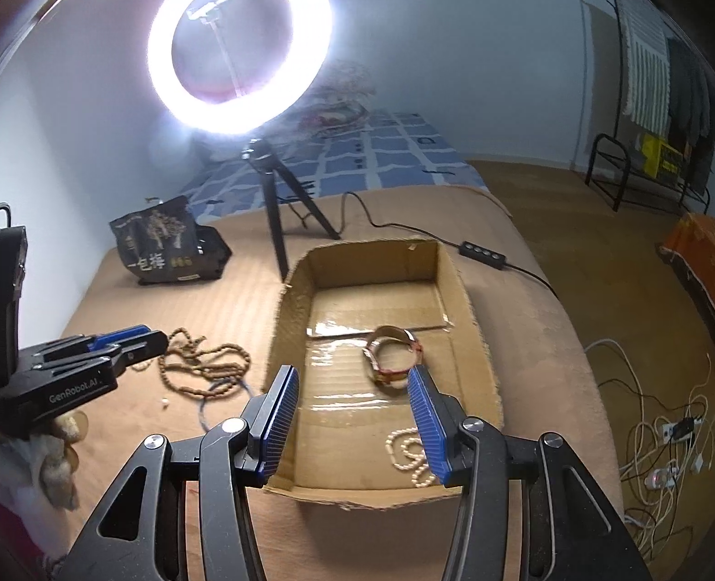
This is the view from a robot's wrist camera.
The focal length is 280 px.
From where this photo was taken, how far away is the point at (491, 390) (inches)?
about 7.2 in
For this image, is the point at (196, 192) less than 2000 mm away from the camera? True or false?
true
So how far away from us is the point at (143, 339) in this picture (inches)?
about 6.1 in
